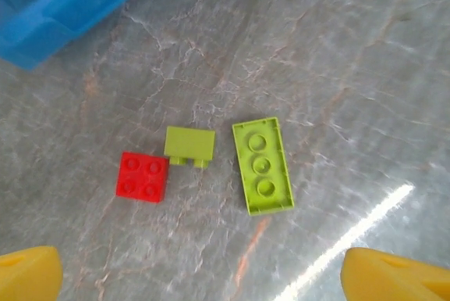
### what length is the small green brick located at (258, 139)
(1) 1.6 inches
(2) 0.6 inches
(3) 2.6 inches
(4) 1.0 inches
(3)

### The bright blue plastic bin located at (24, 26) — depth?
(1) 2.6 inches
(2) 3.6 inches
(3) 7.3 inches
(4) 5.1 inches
(3)

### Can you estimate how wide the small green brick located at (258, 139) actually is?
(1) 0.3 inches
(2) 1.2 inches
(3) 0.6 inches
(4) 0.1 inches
(2)

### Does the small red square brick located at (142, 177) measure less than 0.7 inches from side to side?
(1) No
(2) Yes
(1)

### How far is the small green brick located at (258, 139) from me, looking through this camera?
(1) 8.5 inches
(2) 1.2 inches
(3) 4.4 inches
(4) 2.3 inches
(1)

